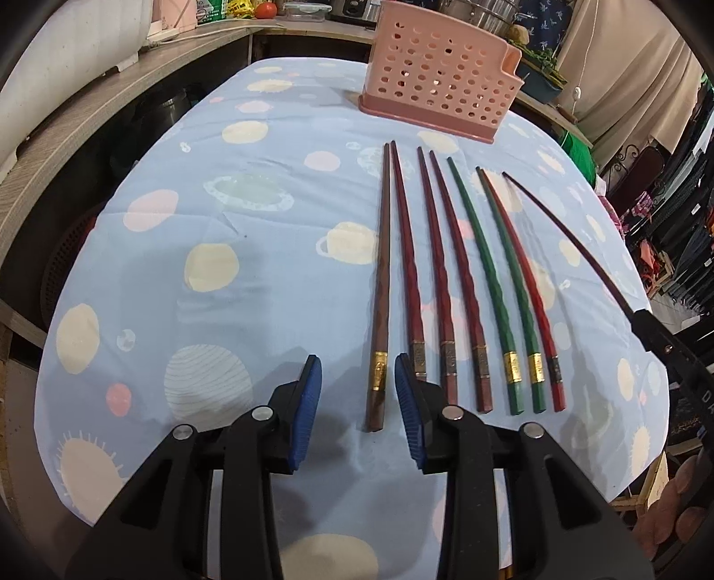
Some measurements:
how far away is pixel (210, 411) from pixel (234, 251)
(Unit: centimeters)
9.2

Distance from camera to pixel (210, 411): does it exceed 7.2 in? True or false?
false

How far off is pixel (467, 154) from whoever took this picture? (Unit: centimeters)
26.3

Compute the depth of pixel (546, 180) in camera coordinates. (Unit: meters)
0.289

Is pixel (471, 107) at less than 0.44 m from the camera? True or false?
true

